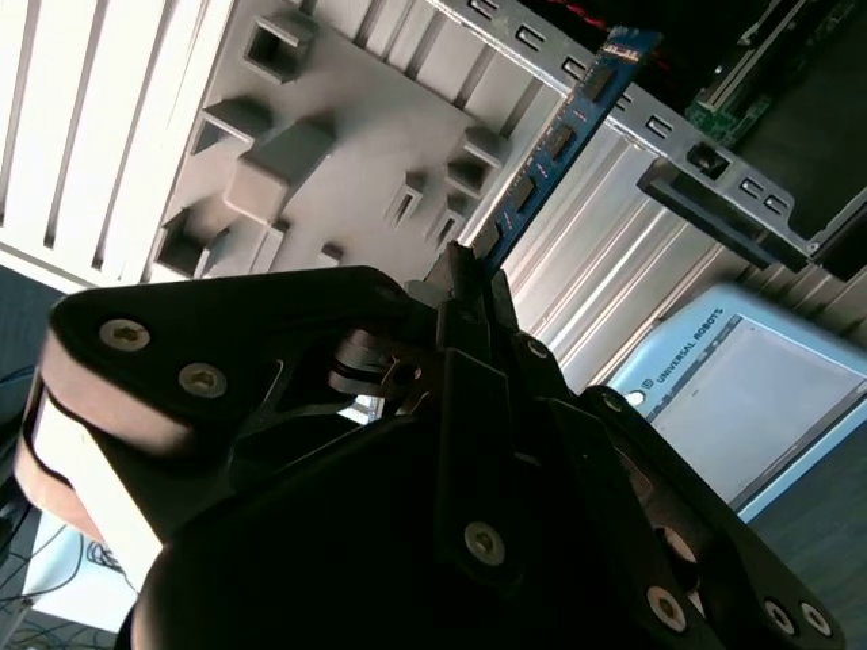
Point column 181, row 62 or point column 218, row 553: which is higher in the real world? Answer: point column 218, row 553
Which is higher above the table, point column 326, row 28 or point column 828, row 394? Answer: point column 828, row 394
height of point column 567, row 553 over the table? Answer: 0.353 m
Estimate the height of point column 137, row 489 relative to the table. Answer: 0.356 m
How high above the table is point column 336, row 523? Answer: 0.359 m
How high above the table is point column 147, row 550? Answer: 0.362 m
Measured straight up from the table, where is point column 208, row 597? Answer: 0.373 m
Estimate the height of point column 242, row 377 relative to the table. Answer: 0.340 m
